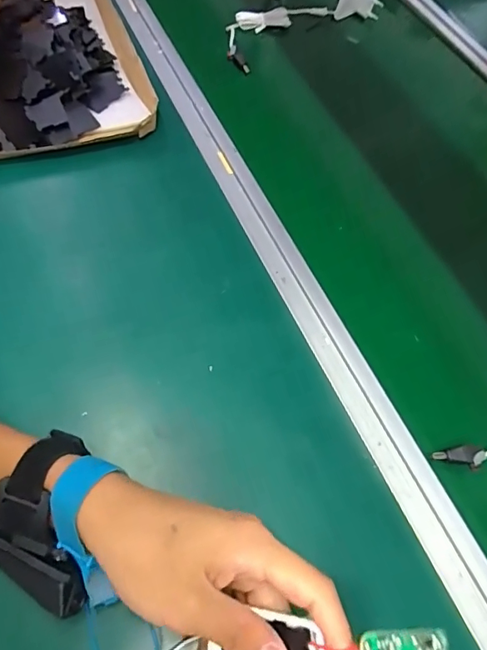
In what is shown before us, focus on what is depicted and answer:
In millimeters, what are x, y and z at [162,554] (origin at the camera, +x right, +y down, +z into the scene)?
(-38, 107, 219)

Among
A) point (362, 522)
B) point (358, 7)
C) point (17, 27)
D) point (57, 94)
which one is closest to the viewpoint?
point (362, 522)

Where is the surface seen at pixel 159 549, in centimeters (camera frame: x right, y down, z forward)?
(-4.0, 10.5, 21.9)

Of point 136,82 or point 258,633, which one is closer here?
point 258,633

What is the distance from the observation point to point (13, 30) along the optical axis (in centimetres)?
53.5

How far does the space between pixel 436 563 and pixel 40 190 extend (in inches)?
18.79

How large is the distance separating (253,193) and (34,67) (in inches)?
10.59

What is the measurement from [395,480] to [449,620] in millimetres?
93

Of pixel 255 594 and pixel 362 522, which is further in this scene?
pixel 362 522

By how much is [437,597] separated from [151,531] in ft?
0.734

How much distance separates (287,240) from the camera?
0.487m

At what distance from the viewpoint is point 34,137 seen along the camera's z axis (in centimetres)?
47.2

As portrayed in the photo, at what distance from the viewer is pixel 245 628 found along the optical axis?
22.1 centimetres

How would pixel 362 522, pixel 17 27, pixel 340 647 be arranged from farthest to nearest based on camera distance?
1. pixel 17 27
2. pixel 362 522
3. pixel 340 647

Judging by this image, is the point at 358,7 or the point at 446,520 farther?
the point at 358,7

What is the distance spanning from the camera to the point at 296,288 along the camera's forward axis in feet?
1.487

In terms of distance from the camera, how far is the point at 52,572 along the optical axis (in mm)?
260

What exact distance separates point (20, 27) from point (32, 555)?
57.3cm

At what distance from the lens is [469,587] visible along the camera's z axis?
0.344 meters

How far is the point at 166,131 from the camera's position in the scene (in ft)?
1.721

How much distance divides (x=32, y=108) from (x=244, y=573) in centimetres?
47.8

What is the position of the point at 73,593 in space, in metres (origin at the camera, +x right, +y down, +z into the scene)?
(-0.097, 0.153, 0.264)

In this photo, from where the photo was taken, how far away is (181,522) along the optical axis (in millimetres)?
229
